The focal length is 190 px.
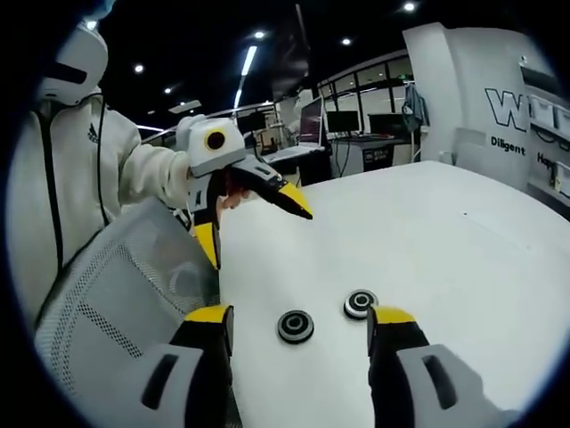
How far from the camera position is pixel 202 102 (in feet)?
13.450

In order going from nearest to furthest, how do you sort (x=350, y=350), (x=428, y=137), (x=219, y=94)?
(x=350, y=350) < (x=428, y=137) < (x=219, y=94)

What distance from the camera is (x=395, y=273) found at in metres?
0.254

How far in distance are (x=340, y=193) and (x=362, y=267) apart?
0.351 meters

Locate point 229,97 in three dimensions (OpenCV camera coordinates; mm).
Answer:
(-1822, -3436, 4320)

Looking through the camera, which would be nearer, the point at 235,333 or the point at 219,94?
the point at 235,333

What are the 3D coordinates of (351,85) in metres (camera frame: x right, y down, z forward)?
(1.416, -3.281, 3.621)

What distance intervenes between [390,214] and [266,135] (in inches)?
176.87

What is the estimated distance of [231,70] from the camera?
296.4cm

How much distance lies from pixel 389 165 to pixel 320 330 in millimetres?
2511

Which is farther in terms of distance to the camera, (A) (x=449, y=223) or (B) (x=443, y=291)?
(A) (x=449, y=223)

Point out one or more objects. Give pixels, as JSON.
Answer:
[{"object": "white mesh chair", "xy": [134, 285]}]

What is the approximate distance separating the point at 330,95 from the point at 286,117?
148.3cm

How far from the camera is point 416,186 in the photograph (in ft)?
1.805

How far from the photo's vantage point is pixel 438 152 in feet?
5.843

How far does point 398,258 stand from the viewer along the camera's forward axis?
28.3cm

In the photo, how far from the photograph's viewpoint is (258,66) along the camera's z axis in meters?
3.052

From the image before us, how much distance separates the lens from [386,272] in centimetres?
26.1
